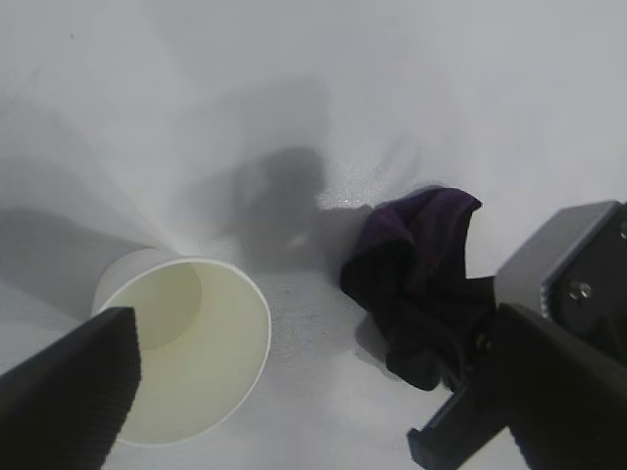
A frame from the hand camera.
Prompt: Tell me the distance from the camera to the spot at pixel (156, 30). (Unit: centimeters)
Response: 24.2 centimeters.

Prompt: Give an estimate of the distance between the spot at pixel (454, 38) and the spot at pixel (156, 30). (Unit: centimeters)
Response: 18.6 centimeters.

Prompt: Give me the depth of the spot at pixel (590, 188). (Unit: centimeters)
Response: 40.2 centimeters.

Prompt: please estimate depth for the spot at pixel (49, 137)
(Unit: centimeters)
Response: 22.6 centimeters.

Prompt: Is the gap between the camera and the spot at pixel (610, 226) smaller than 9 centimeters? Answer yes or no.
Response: No.

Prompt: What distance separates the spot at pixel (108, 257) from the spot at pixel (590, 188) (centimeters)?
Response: 35.5 centimeters.

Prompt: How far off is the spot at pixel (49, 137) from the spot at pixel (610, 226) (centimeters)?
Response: 22.3 centimeters.

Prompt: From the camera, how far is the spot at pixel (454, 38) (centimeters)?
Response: 32.6 centimeters.

